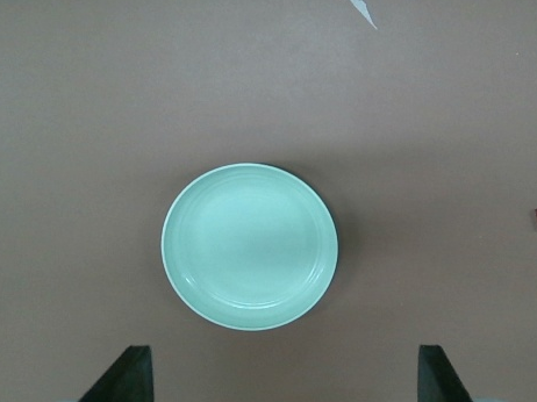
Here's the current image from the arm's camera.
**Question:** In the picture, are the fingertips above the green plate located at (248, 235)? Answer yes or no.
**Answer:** no

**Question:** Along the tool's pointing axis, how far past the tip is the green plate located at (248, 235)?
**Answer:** 14.0 in

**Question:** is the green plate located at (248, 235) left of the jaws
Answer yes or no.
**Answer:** yes

